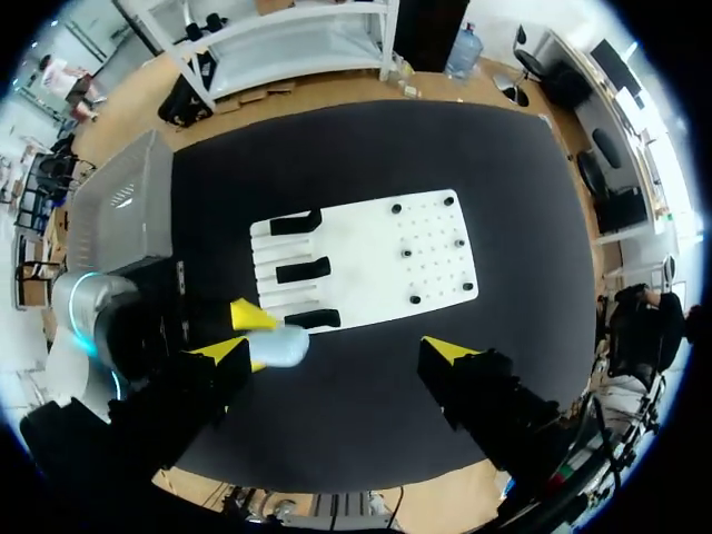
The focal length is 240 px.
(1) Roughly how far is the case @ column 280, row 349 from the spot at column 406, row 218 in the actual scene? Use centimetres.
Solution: 22.9 centimetres.
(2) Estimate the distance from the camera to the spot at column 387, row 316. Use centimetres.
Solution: 29.2 centimetres.
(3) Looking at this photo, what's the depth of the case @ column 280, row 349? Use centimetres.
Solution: 16.3 centimetres.
